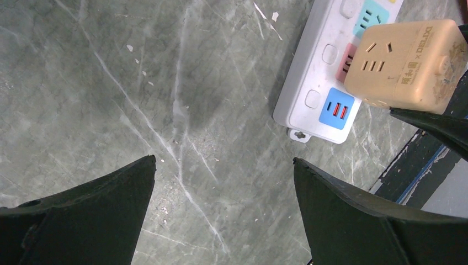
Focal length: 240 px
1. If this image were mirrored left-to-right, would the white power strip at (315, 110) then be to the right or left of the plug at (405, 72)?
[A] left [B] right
[B] right
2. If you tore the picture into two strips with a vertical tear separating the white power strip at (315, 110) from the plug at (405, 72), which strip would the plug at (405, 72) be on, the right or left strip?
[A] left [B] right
[B] right
